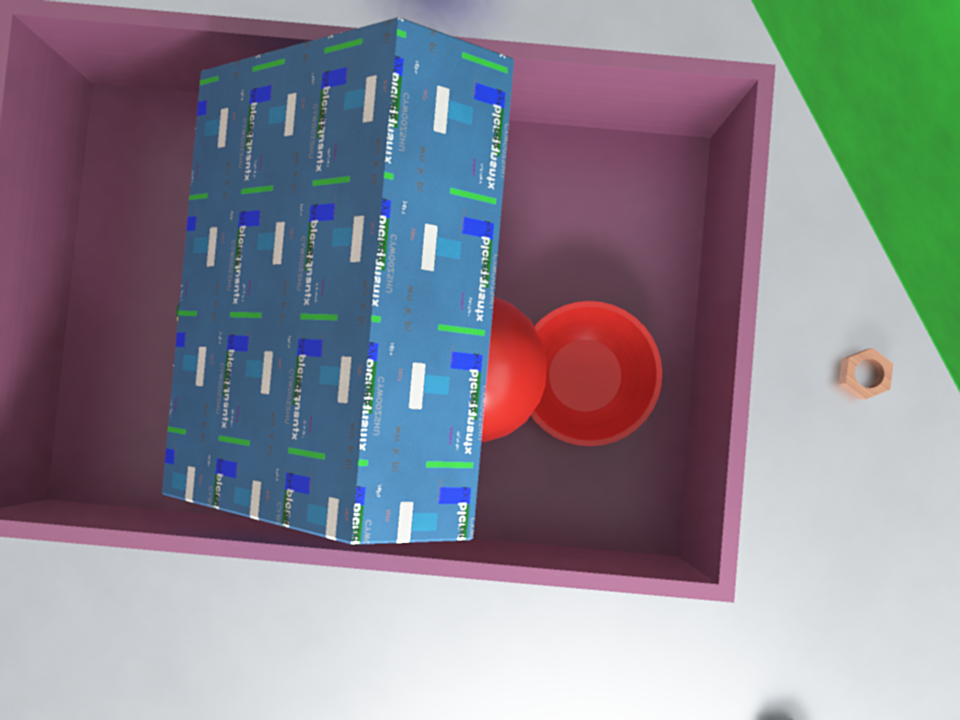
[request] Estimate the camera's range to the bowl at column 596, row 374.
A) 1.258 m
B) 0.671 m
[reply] B
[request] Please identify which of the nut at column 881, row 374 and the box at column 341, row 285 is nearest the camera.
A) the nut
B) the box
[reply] B
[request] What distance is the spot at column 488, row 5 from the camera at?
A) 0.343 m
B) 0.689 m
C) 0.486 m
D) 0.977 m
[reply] B
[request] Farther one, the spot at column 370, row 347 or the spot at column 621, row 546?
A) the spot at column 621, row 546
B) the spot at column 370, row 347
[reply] A
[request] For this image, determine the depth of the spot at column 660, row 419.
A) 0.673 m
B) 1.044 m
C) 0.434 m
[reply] A
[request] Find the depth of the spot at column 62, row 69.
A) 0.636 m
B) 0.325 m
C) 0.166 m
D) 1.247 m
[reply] A
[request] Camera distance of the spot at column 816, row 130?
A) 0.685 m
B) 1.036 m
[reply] A
